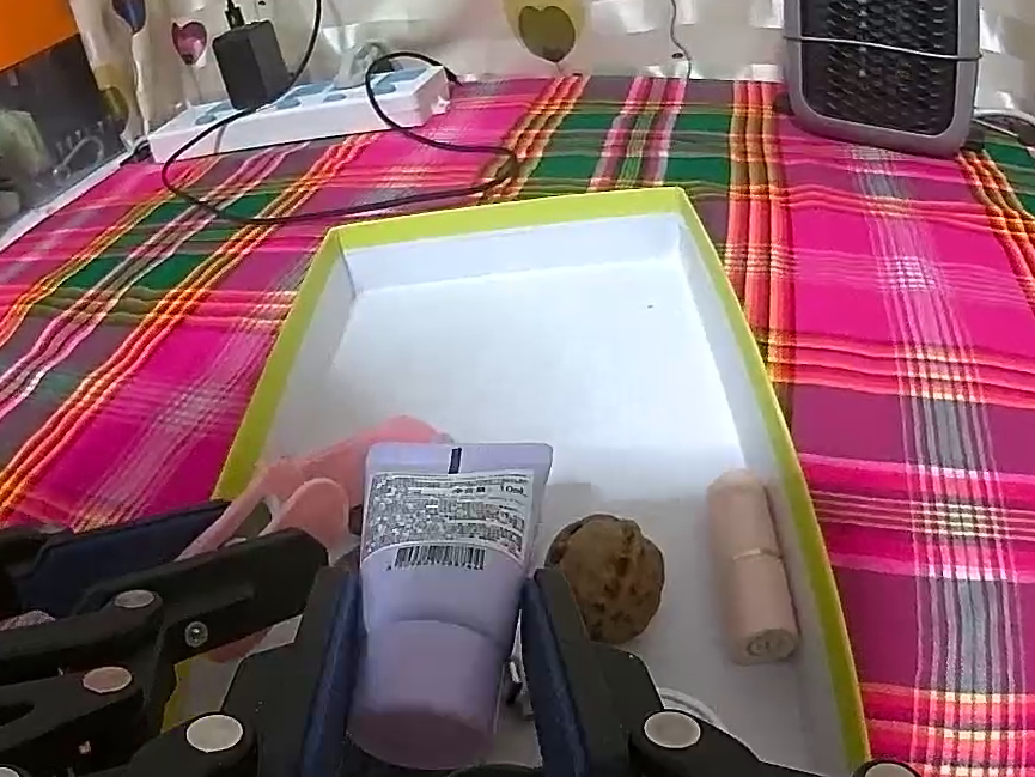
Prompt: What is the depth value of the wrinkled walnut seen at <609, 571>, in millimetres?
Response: around 159 millimetres

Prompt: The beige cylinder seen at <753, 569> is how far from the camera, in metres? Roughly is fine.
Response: around 0.16 metres

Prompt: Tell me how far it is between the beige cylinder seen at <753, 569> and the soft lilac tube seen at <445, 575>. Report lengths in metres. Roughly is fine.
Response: around 0.09 metres

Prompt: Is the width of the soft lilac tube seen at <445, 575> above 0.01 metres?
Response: yes

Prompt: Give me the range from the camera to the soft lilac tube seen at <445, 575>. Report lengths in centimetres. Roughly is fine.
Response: around 11 centimetres

